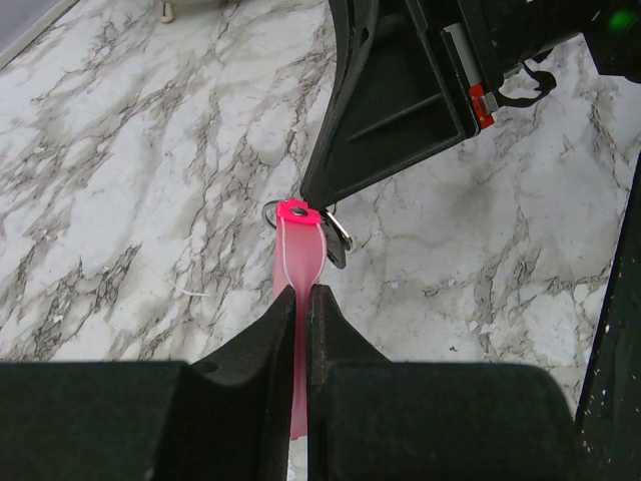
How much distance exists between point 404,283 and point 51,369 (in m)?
0.30

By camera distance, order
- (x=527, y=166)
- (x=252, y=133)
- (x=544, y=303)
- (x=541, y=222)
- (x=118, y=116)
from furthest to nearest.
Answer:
(x=118, y=116) → (x=252, y=133) → (x=527, y=166) → (x=541, y=222) → (x=544, y=303)

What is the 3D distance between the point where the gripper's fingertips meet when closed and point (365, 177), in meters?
0.07

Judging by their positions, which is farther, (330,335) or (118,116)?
(118,116)

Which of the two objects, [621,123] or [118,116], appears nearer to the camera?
[621,123]

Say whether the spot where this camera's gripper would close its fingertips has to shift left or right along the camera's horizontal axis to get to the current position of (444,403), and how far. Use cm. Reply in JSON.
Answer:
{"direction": "right", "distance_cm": 1.7}

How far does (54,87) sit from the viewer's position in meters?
0.46

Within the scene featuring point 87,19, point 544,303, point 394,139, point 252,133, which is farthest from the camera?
point 87,19

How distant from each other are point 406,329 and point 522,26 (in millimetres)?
211

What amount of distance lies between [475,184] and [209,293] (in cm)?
25.5

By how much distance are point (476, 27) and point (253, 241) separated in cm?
24.0

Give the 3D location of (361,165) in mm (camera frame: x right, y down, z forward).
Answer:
(17, -38, 186)

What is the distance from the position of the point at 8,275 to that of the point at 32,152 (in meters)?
0.14

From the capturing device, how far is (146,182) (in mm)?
391

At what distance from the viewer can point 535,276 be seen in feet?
1.04

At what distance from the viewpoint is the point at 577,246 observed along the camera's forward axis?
0.32m

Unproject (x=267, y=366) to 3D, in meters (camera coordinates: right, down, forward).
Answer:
(-0.011, 0.023, 0.074)

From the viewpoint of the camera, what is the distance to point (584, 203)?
1.115 feet

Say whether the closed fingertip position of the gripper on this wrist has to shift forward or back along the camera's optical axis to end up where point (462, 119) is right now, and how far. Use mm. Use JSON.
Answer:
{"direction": "forward", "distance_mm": 35}

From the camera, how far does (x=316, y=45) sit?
45.6 centimetres

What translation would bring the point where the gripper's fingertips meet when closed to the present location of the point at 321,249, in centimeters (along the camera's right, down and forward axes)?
(0.6, -1.7, 0.6)

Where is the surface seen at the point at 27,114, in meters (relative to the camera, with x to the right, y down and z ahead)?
(-0.343, -0.151, 0.449)

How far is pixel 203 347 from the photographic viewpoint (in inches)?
12.38

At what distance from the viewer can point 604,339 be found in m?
0.29

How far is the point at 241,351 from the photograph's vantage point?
8.3 cm

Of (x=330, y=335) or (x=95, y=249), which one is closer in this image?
(x=330, y=335)

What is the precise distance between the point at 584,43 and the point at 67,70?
59.9 cm
